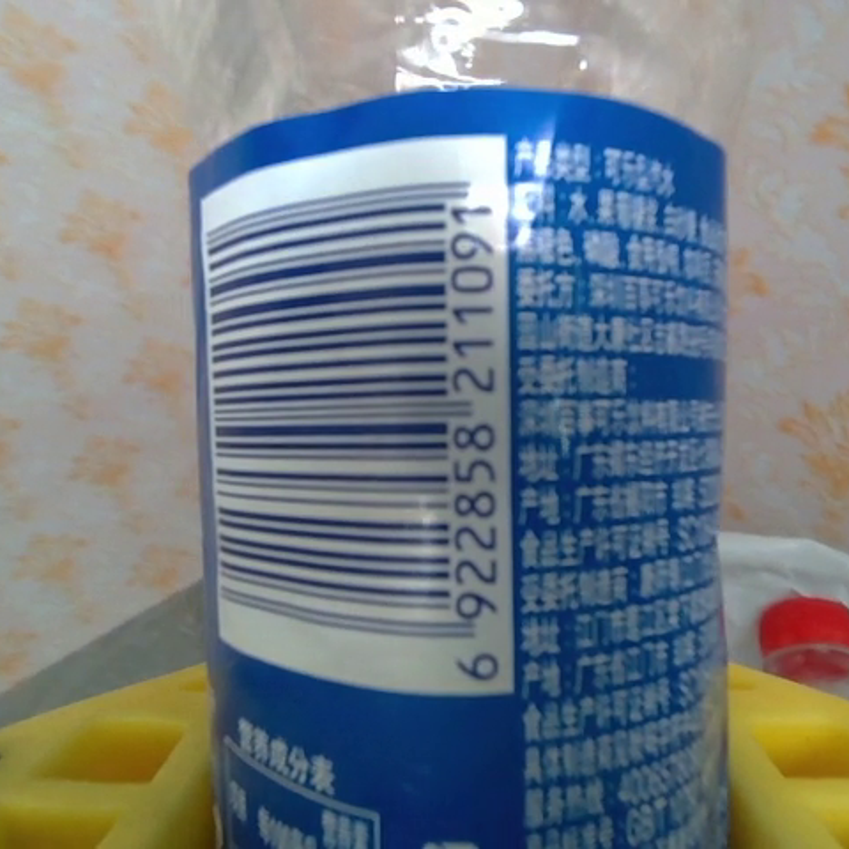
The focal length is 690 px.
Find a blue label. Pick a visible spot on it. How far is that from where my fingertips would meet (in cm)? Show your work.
Where the fingertips would meet: pixel (467, 678), depth ≈ 9.3 cm
Blue label: pixel (460, 290), depth ≈ 5.4 cm
Forward = object depth - fingertip depth = 5.4 - 9.3 = -3.9 cm
Right of the fingertips ≈ -0.1 cm
Down from the fingertips ≈ -4.5 cm
Straight-line distance = √(forward² + right² + down²) = √((-3.9)² + (-0.1)² + (-4.5)²) = 6.0 cm
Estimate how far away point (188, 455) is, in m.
0.64
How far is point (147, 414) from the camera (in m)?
0.60
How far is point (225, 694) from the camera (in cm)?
6.3
